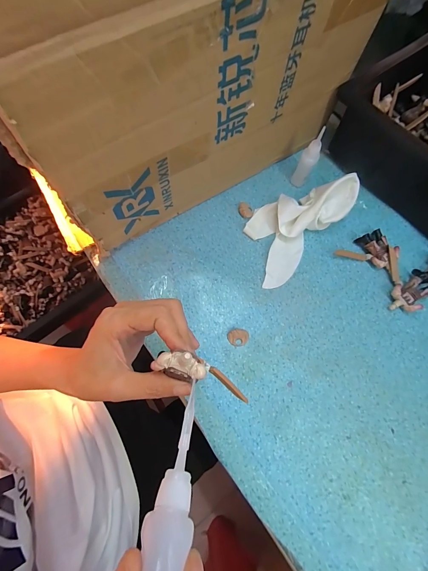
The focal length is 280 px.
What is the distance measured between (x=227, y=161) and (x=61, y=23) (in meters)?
0.216

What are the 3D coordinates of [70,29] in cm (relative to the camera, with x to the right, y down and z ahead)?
(-7.9, -14.2, 15.3)

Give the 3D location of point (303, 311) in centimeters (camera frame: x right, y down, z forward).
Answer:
(11.1, 3.3, 34.4)

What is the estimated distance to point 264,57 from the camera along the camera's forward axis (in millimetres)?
238

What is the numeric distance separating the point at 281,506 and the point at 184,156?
0.370 m

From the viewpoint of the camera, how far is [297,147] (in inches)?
16.20

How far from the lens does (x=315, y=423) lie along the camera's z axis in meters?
0.305

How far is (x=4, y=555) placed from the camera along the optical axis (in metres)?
0.220

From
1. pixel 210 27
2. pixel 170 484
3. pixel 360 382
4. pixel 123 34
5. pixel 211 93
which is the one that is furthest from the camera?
pixel 360 382

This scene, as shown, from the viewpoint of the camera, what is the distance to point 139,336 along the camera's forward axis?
0.799 feet

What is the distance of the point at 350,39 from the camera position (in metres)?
0.285

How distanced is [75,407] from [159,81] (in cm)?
40.6

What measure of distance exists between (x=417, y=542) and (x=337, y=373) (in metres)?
0.167

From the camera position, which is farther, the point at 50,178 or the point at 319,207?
the point at 319,207

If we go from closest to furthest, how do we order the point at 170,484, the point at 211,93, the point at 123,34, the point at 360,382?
the point at 170,484, the point at 123,34, the point at 211,93, the point at 360,382

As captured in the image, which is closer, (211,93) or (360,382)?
(211,93)

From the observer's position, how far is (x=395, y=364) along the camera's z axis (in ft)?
1.070

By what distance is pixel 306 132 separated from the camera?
387 mm

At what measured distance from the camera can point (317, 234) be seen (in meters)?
0.381

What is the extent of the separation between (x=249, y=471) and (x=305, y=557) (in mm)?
89

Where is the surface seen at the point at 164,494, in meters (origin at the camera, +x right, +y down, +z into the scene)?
(-0.023, 0.098, 0.130)

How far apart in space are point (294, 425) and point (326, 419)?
1.45 inches

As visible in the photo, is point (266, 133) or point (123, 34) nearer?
point (123, 34)
